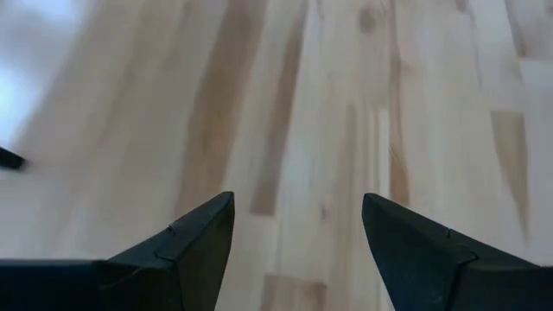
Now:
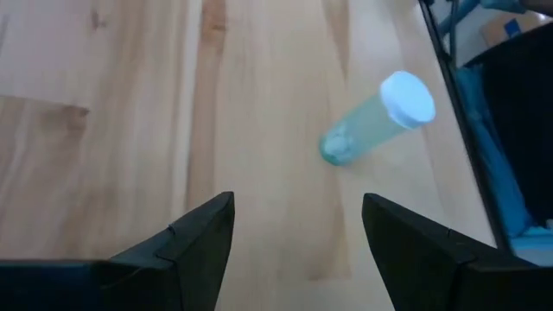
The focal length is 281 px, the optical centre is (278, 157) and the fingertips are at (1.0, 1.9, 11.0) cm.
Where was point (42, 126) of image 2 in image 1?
[305, 298]
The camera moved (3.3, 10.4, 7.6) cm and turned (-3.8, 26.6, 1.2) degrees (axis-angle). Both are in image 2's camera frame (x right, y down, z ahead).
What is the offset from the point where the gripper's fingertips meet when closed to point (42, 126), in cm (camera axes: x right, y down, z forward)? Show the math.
In image 1: (305, 298)
Lens distortion: small
Without the rotation = (305, 298) rotated by (3.8, -26.6, -1.2) degrees = (174, 284)
Disparity in y = 284 - 126 = 158 px
Pixels from centre = 284 - 157 = 127 px
Depth = (focal length · move down - pixels from centre · move ahead) / disparity = (281 · 10.4 - 127 · 7.6) / 158 = (2922.4 - 965.2) / 158 = 1957.2 / 158 = 12.4 cm
Right of the camera ≈ -10.6 cm
Down from the camera ≈ -1.4 cm
Offset = (right, down, depth) - fingertips = (-10.6, -1.4, 12.4) - (1.0, 1.9, 11.0) = (-11.6, -3.3, 1.4) cm
Would closing now pinch that exact spot? no
